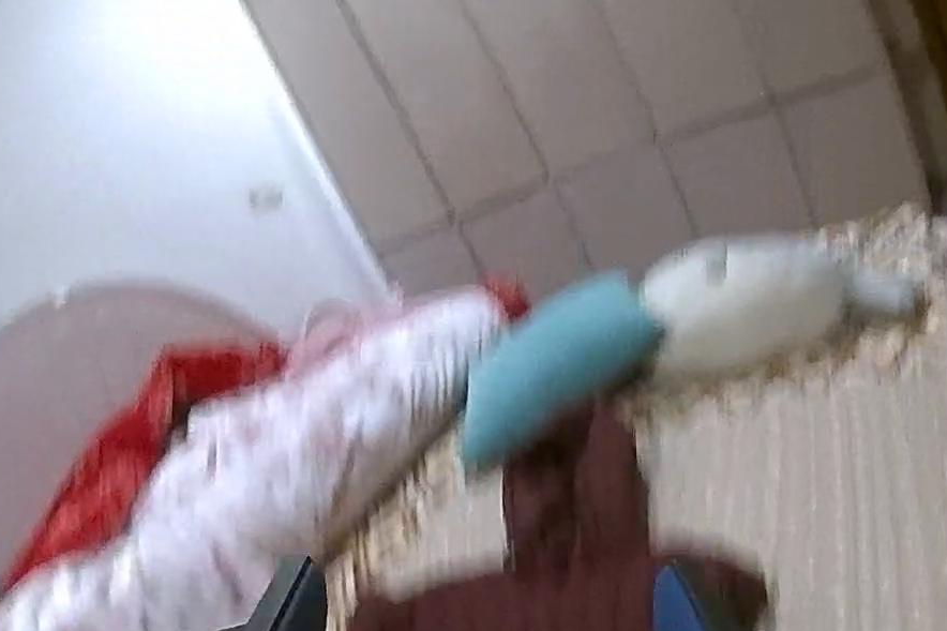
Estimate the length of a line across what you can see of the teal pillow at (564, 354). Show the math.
Actual size: about 38.4 cm
Edge pixels: (465, 420), (641, 304)
Apparent size = sqrt((641 - 465)^2 + (420 - 304)^2) = 211 px
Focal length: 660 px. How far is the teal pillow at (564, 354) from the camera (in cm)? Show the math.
Distance = focal length * actual size / apparent size = 660 * 38.4 / 211 = 120.1 cm
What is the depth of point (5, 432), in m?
1.307
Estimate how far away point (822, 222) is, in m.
2.018
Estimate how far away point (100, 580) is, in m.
0.905
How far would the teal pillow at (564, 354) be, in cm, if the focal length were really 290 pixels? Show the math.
Distance = focal length * actual size / apparent size = 290 * 38.4 / 211 = 52.8 cm
